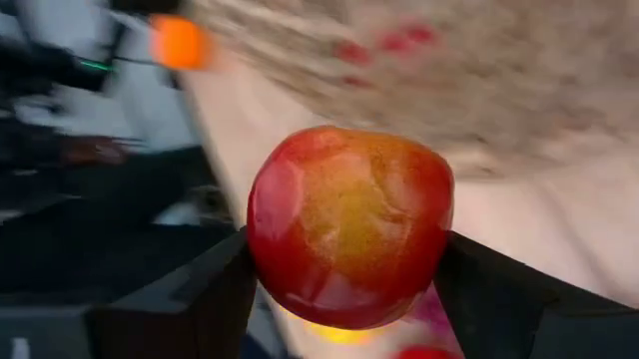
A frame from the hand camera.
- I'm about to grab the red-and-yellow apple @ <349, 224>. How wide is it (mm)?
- 54 mm
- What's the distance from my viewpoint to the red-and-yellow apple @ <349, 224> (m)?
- 0.079 m
